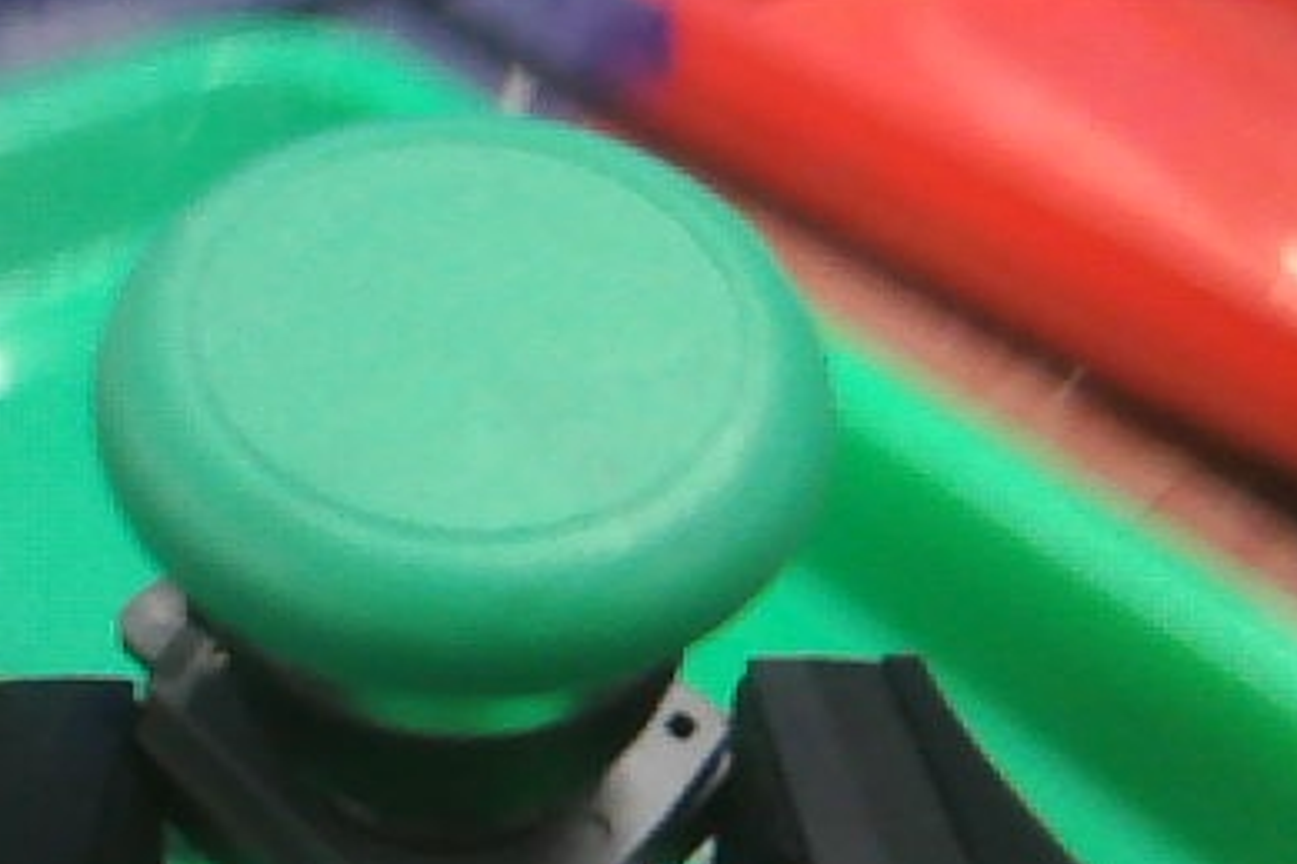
Could you tell me the width of the green button? Round it. Don't use digits.
Answer:
four centimetres
Which of these is closer to the viewer: the green button or the red tray?
Answer:
the green button
